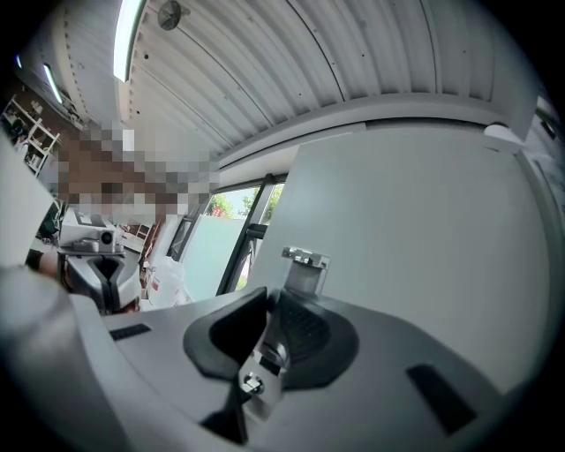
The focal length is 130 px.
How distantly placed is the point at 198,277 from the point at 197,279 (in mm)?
34

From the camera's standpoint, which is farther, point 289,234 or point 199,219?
point 199,219

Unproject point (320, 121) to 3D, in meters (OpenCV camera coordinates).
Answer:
(0.333, -0.800, 0.844)

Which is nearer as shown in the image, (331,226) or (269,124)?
(331,226)

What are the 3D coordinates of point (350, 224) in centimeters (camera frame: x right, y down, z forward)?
(6.9, -0.1, 11.6)

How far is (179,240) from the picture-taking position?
2634mm

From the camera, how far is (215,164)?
1795 millimetres

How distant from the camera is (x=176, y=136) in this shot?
161.3 cm

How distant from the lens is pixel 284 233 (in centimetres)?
14.4

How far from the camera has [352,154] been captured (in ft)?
0.45

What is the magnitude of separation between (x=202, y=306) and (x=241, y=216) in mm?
1618

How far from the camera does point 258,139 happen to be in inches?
49.37

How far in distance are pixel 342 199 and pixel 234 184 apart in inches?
83.46

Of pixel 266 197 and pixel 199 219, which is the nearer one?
pixel 266 197

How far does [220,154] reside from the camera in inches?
73.04

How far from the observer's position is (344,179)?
13.2cm

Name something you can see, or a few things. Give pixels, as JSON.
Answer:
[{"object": "metal latch", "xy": [305, 266]}]

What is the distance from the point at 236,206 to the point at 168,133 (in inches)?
69.41
